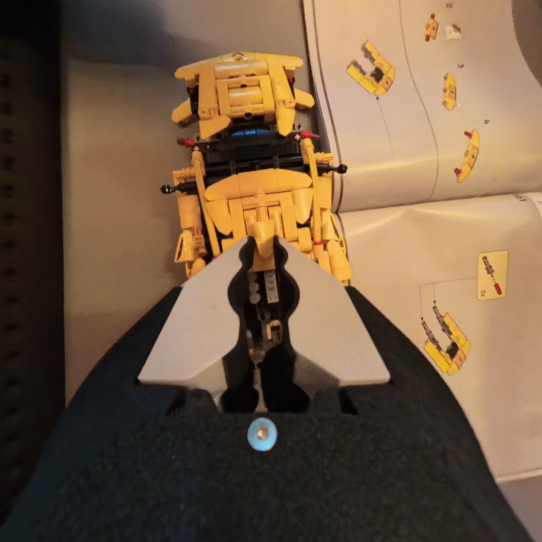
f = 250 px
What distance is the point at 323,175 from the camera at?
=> 0.183 m.
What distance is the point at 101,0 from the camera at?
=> 0.205 m.
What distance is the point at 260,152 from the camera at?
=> 0.176 m.
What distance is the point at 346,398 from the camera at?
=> 0.062 m.
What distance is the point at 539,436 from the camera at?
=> 0.240 m.
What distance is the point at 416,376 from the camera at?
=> 0.065 m.
